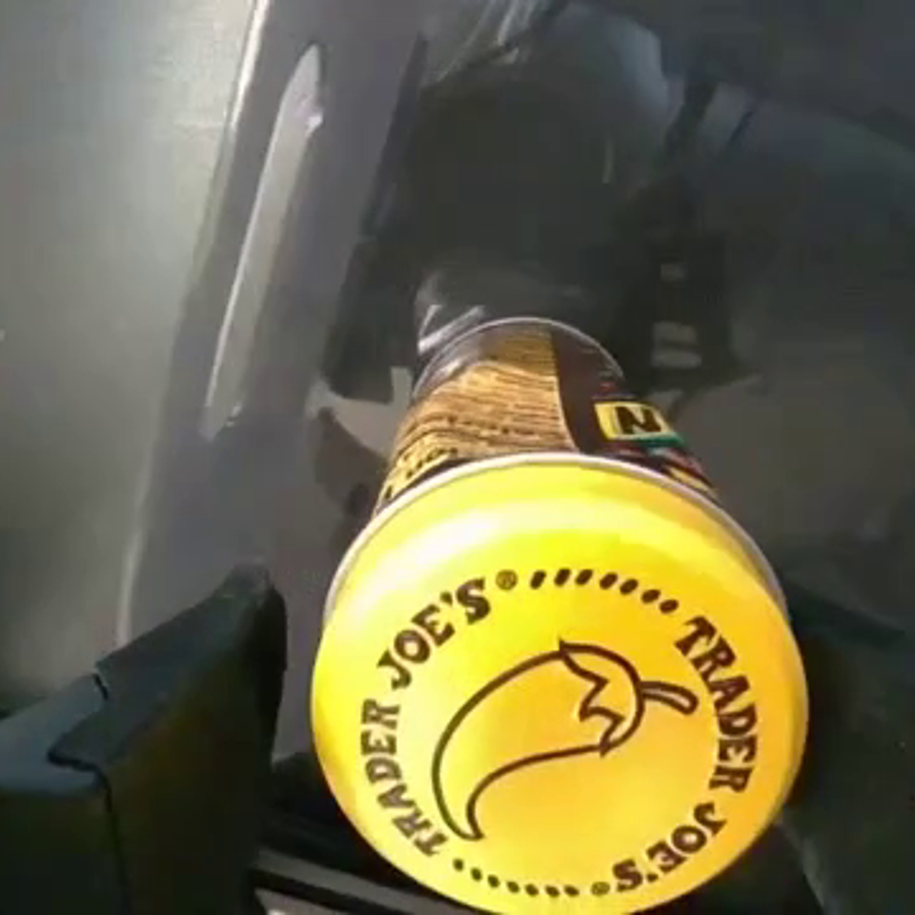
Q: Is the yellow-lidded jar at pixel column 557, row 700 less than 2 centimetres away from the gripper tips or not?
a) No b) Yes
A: a) No
